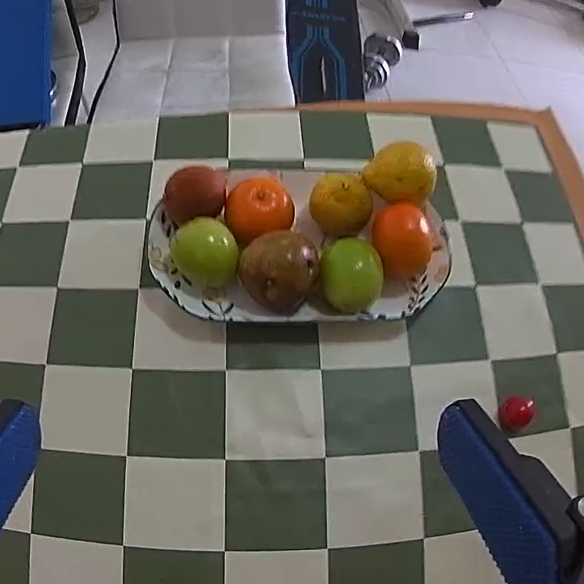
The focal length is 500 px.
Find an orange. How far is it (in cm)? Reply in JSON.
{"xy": [401, 230], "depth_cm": 39.5}
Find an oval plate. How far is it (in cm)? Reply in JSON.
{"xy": [401, 299], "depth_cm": 41.8}
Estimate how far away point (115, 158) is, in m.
0.517
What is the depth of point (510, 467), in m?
0.078
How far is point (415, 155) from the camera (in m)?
0.406
